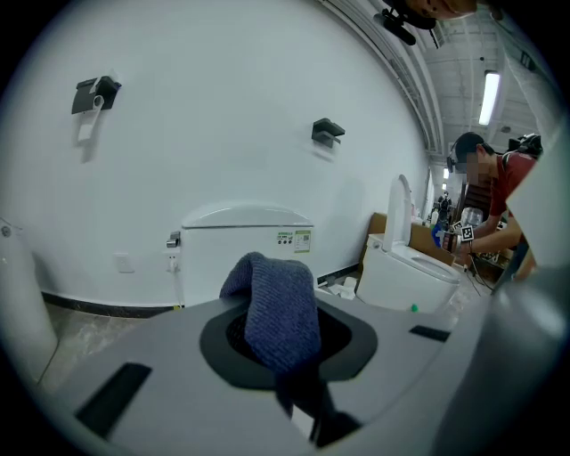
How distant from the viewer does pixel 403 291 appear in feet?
2.032

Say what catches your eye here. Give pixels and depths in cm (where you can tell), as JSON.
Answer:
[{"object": "tank", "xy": [246, 246], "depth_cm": 31.7}, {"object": "cloth", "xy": [272, 306]}]

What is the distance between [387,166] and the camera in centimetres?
118.0

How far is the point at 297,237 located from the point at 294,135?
529 mm

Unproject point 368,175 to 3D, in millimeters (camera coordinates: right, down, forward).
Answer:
(715, -428, 1015)

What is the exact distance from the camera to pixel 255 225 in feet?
1.071

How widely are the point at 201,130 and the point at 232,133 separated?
124mm

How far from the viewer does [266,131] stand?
53.1 centimetres

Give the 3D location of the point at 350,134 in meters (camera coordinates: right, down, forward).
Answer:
(0.461, -0.641, 0.791)

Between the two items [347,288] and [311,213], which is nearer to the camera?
[311,213]

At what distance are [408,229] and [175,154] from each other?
59.16 inches

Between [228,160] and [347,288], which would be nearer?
[228,160]

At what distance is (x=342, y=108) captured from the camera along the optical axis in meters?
0.697

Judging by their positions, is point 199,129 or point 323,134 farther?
point 323,134

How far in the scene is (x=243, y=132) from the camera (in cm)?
48.5

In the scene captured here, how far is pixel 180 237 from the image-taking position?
242 millimetres

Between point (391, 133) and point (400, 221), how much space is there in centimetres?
108.6

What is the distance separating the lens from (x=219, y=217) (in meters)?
0.278
